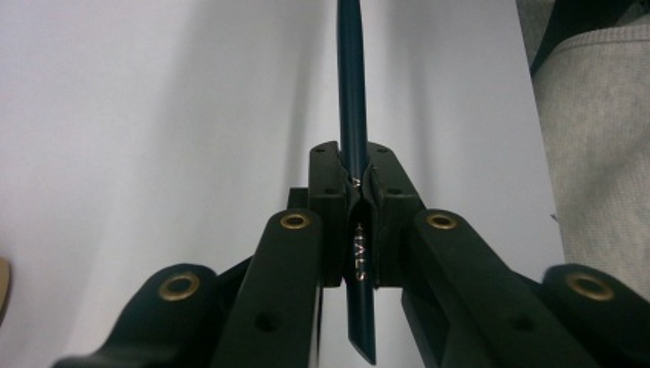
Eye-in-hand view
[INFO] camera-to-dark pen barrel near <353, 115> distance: 10 cm
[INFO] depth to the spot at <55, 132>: 19 cm
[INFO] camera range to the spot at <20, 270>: 16 cm
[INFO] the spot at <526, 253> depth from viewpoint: 15 cm
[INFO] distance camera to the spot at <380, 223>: 8 cm
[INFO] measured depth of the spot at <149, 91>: 20 cm
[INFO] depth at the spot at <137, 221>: 17 cm
